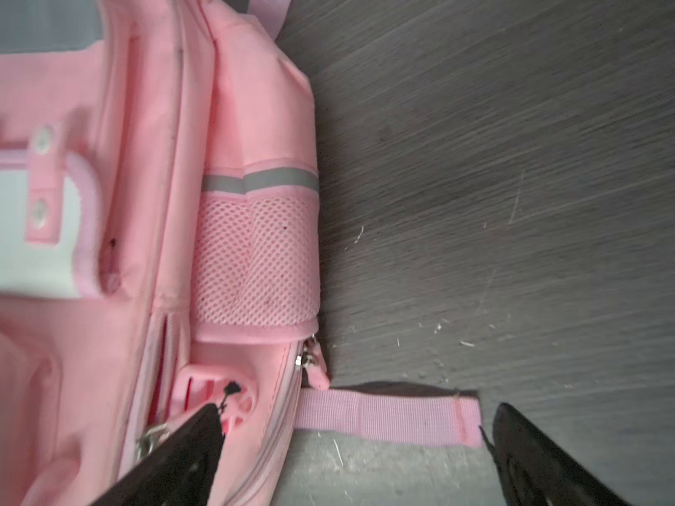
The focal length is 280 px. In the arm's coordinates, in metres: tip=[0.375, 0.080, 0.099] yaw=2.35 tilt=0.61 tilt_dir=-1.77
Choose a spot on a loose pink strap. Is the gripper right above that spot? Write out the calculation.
Loose pink strap: at (387, 421)
Where the gripper would land: (408, 345)
Offset right in the image ≈ -0.013 m
Offset up in the image ≈ -0.045 m
Image right, in the arm's axes = (cos(yaw), sin(yaw)) = (cos(2.35), sin(2.35)) = (-0.703, 0.711)
Image up, in the arm's axes = (-sin(yaw), cos(yaw)) = (-0.711, -0.703)
Move = offset right × image right + offset up × image up = -0.013 × (-0.703, 0.711) + (-0.045) × (-0.711, -0.703) = (0.041, 0.022) m
Goal = tip + move = (0.375, 0.080) + (0.041, 0.022) = (0.416, 0.102) m
Length of the move = √(0.041² + 0.022²) = 0.047 m
Lined up (within 0.02 m)? 0.047 ≥ 0.02, so no
